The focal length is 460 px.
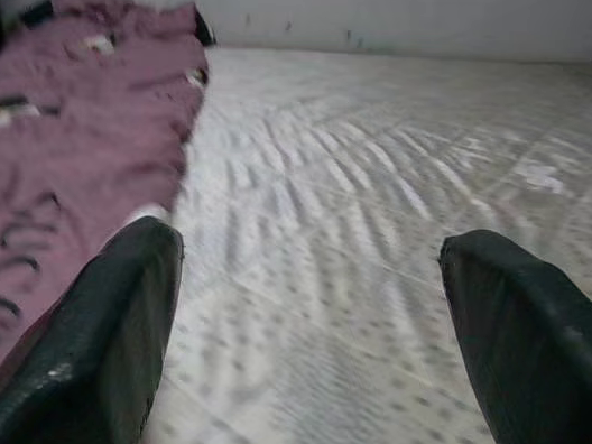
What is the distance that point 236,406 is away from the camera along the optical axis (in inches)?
10.35

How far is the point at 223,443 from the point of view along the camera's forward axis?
0.242 m

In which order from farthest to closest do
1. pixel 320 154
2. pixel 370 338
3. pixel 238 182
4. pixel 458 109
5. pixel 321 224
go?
pixel 458 109
pixel 320 154
pixel 238 182
pixel 321 224
pixel 370 338

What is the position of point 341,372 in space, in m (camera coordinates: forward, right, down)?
(0.293, 0.029, 0.096)

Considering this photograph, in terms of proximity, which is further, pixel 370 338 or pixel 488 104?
pixel 488 104

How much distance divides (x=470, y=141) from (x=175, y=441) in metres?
0.643

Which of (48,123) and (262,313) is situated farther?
(48,123)

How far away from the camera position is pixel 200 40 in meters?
1.264

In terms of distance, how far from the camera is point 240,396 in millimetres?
269

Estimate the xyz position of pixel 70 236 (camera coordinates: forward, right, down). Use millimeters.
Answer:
(344, -174, 11)

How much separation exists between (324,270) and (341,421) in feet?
0.487

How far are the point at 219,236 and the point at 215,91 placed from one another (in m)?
0.538

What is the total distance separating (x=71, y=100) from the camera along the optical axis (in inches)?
26.73

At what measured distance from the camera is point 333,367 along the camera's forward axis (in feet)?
0.970

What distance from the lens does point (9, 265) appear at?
301 millimetres

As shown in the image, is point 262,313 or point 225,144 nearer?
point 262,313

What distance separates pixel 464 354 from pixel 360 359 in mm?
218

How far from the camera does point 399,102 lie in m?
0.909

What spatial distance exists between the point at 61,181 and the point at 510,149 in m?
0.626

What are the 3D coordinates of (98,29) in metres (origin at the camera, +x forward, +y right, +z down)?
(1.104, -0.488, -0.474)

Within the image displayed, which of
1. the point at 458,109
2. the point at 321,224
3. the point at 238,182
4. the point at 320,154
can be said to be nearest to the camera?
the point at 321,224

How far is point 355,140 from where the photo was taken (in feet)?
2.274

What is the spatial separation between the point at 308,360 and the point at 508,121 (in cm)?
73.1
